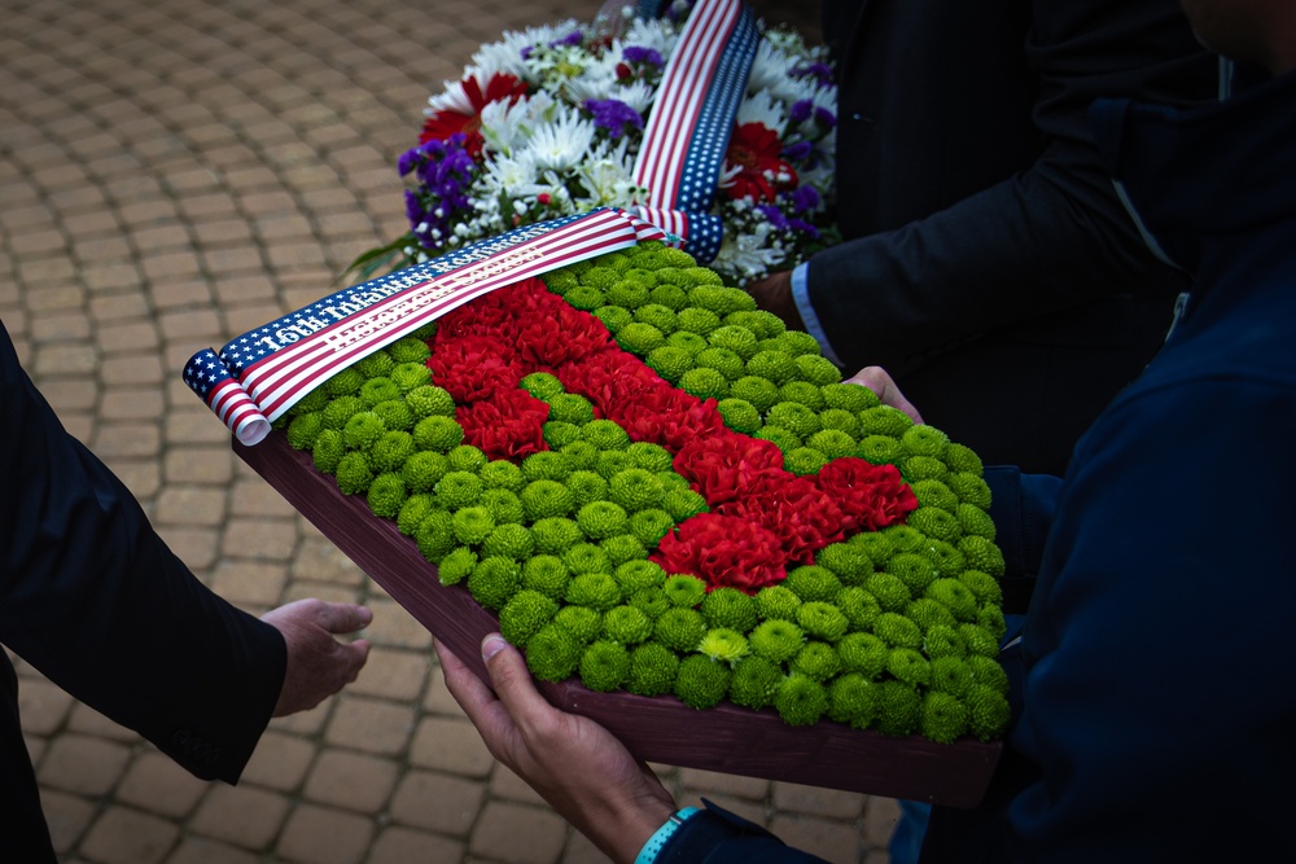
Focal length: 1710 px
(1) how long is the red carnation flower at pixel <723, 552>
Solution: about 7.9 cm
